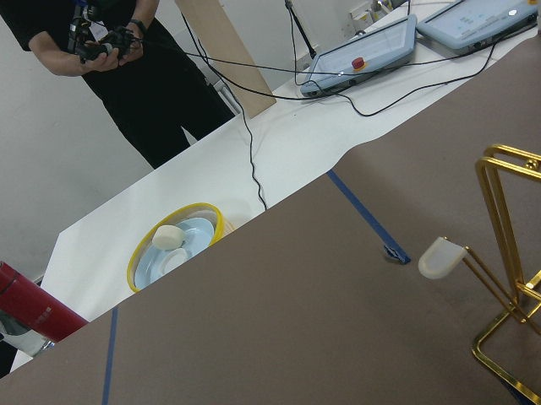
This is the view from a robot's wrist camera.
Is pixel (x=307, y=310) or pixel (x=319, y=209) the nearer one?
Pixel (x=307, y=310)
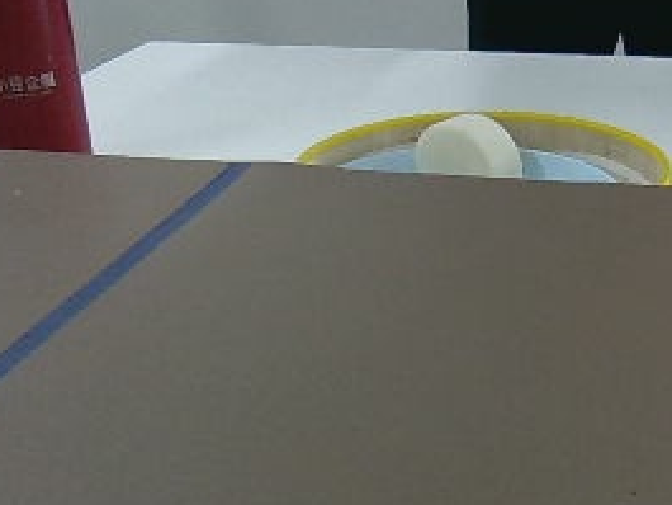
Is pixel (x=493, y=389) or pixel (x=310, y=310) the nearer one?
Pixel (x=493, y=389)
